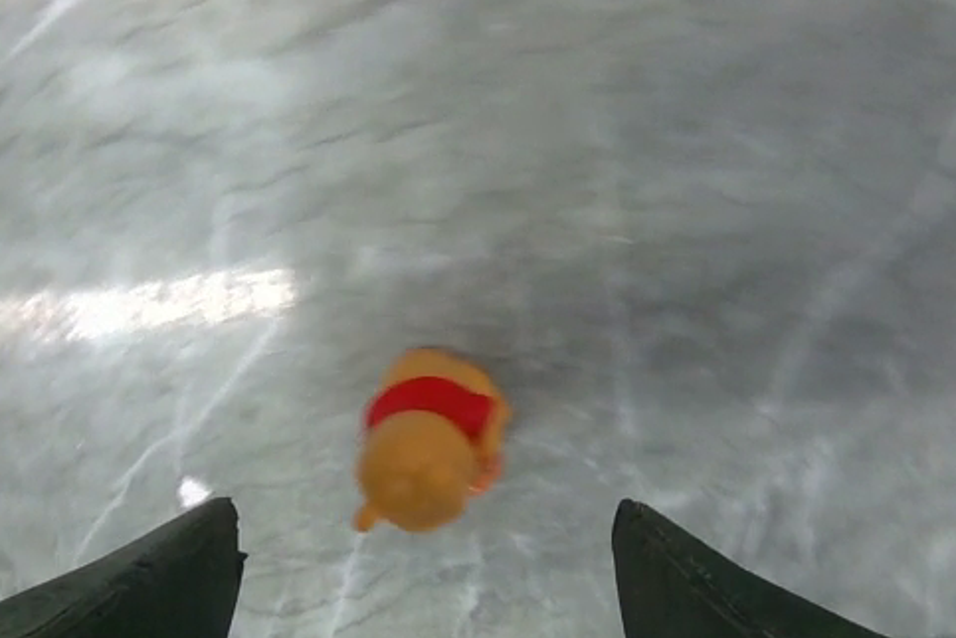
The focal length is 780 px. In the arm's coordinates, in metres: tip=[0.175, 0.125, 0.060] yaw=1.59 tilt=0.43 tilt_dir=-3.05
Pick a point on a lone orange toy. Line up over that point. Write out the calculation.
Lone orange toy: at (428, 438)
Where the gripper would land: (428, 491)
Error right in the image: about 0.000 m
Error up in the image: about 0.009 m
Image right, in the arm's axes = (cos(yaw), sin(yaw)) = (cos(1.59), sin(1.59)) = (-0.019, 1.000)
Image up, in the arm's axes = (-sin(yaw), cos(yaw)) = (-1.000, -0.019)
Move = error right * image right + error up * image up = 0.000 * (-0.019, 1.000) + 0.009 * (-1.000, -0.019) = (-0.009, 0.000) m
Goal = tip + move = (0.175, 0.125) + (-0.009, 0.000) = (0.166, 0.125) m
Length of the move = sqrt((-0.009)^2 + 0.000^2) = 0.009 m
Already lined up (within 0.02 m)? 0.009 < 0.02, so yes
